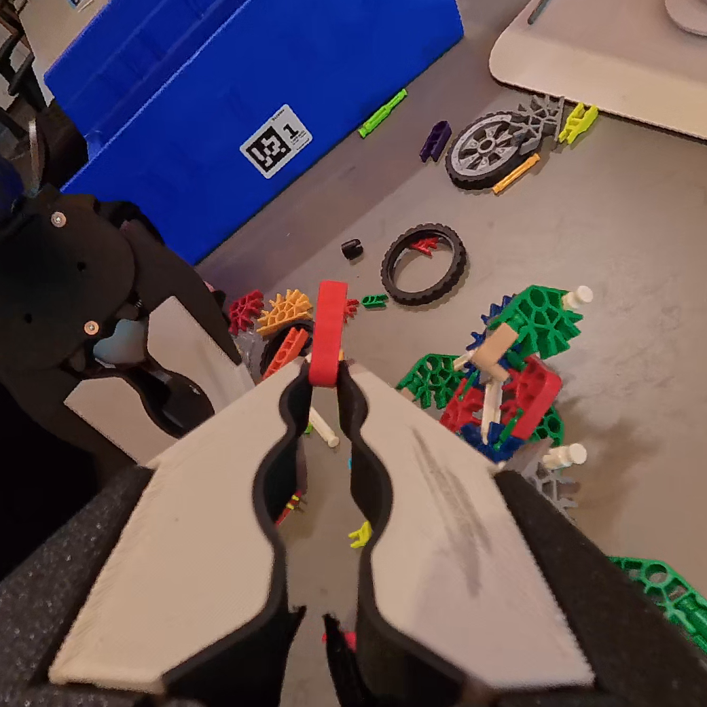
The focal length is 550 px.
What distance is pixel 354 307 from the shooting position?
1.010 feet

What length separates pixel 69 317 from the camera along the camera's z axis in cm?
22.2

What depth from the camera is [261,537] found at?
0.256 ft

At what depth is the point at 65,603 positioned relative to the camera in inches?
2.60

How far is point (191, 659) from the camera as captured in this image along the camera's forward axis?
0.195 ft

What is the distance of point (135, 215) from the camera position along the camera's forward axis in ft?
0.90
